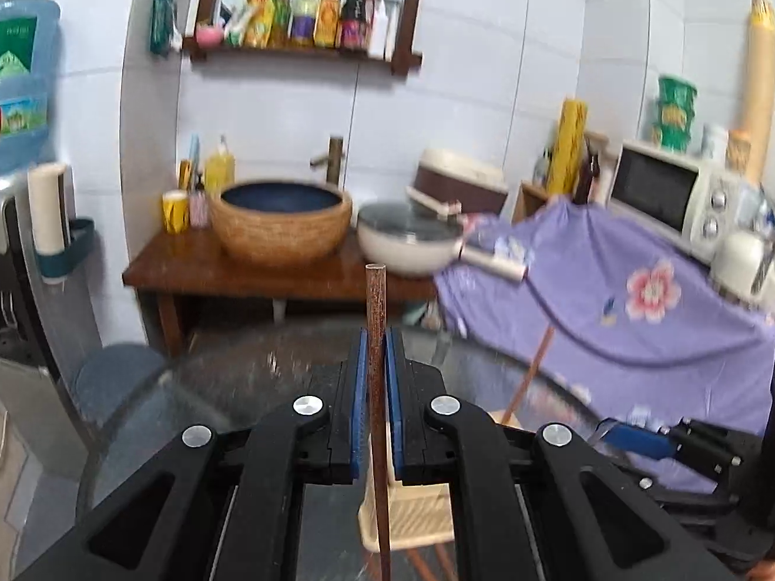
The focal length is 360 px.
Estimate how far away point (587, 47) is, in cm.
113.7
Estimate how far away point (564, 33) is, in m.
1.136
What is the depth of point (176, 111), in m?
1.003
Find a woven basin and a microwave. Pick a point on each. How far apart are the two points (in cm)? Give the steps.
Woven basin: at (272, 222), depth ~ 78.1 cm
Microwave: at (687, 199), depth ~ 69.7 cm
Difference in the image plane ~ 106.7 cm
Depth difference = 78.1 - 69.7 = 8.4 cm
Straight-line distance = sqrt(difference in the image plane**2 + depth difference**2) = sqrt(106.7**2 + 8.4**2) = 107.0 cm
